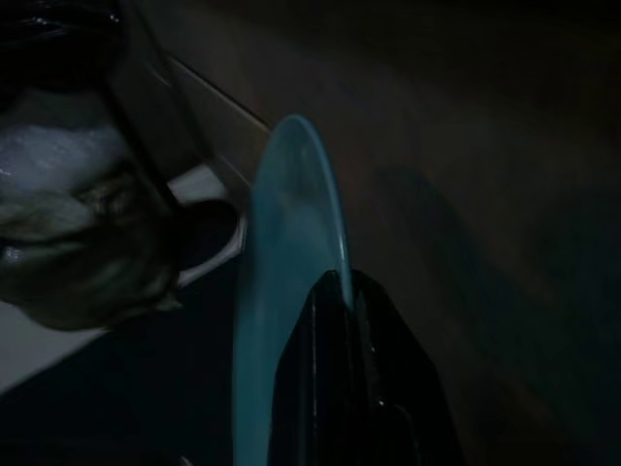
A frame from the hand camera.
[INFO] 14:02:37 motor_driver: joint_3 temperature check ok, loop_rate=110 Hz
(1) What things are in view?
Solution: Teal plate, dark gripper, crumpled plastic-like bundle, dark surfaces
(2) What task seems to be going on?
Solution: Holding or moving a plate
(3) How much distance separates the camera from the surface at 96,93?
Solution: 817 mm or so.
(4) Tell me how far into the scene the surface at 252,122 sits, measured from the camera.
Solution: Its depth is about 480 mm.
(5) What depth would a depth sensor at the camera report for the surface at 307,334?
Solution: It's roughly 77 mm from the lens.
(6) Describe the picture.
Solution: In a dim scene, a dark gripper holds a teal plate by its edge, with a crumpled, shiny bundle off to the left.
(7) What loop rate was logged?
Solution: The logged loop rate was 110 Hz.
